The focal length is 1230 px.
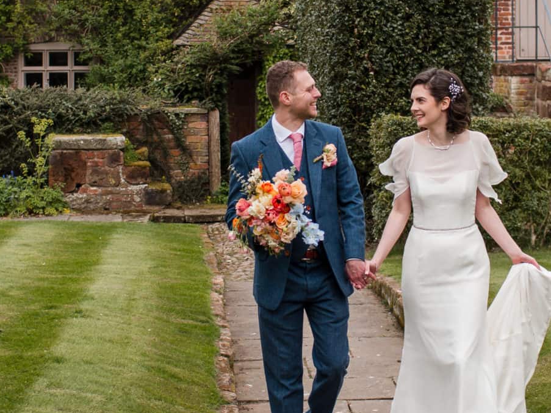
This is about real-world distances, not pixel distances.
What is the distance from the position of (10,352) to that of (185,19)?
17.5 metres

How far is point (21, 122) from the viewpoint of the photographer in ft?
56.7

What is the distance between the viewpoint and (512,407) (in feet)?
20.8

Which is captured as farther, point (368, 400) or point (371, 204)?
point (371, 204)

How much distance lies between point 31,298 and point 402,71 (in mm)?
6408

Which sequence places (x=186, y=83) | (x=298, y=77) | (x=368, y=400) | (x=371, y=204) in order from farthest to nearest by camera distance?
(x=186, y=83) → (x=371, y=204) → (x=368, y=400) → (x=298, y=77)

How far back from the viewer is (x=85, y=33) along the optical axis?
24419 mm

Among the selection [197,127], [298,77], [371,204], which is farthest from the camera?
[197,127]

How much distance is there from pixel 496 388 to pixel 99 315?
138 inches

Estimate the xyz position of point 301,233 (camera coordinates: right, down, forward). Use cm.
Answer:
(13, 13, 609)

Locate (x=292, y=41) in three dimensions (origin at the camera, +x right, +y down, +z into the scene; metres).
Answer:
(0.28, -2.70, 20.06)

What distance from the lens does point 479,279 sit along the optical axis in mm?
6365

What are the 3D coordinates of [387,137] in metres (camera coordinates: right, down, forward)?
(1.20, -0.74, 13.10)

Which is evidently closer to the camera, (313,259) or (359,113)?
(313,259)

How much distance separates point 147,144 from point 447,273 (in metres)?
12.2

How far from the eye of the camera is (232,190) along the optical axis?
21.1 ft

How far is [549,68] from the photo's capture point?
19054 millimetres

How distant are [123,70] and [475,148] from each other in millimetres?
18053

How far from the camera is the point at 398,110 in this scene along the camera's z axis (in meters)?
14.4

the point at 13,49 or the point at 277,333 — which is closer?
the point at 277,333

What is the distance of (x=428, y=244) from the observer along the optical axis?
21.0 ft

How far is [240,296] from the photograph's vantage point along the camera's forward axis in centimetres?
1187

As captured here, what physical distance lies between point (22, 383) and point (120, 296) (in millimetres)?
2898
